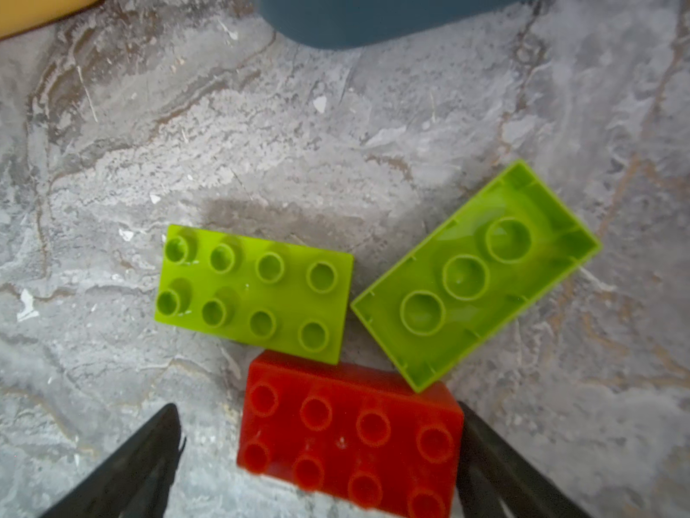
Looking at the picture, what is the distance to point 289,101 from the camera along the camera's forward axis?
0.109 meters

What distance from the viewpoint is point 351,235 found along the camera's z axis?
0.347ft

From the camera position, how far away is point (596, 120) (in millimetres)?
101

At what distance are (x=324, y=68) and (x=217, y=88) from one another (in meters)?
0.044

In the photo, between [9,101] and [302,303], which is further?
[9,101]

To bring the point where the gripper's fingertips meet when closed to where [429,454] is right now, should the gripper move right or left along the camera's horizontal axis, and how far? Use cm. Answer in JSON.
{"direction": "right", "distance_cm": 3.4}

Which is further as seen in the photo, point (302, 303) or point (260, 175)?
point (260, 175)

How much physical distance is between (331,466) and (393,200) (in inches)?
3.18

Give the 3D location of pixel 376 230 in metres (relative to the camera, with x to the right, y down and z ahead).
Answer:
(0.011, -0.010, 0.105)

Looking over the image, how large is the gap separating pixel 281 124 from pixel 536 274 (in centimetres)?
9.7

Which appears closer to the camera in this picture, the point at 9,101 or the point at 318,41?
the point at 318,41

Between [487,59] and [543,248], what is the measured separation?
0.063 metres

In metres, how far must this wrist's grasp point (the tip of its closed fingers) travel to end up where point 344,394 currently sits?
0.021

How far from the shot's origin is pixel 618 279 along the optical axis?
100 millimetres

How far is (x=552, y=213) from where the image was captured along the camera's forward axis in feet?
0.291

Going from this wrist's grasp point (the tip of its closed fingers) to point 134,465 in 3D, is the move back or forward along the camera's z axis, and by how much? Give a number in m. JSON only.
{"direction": "back", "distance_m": 0.029}

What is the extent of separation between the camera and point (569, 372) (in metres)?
0.100

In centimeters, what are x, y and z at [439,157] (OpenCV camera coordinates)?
(3.2, -3.3, 10.4)

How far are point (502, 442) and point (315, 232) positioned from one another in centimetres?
7.8

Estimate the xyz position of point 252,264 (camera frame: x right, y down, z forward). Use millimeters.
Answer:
(-30, 2, 89)

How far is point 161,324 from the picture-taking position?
0.111m

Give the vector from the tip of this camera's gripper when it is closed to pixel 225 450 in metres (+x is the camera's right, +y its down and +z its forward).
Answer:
(-0.034, 0.020, 0.014)

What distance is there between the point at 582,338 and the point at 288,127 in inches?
4.69

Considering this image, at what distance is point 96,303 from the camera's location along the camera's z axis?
113 mm

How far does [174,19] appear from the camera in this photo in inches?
4.44
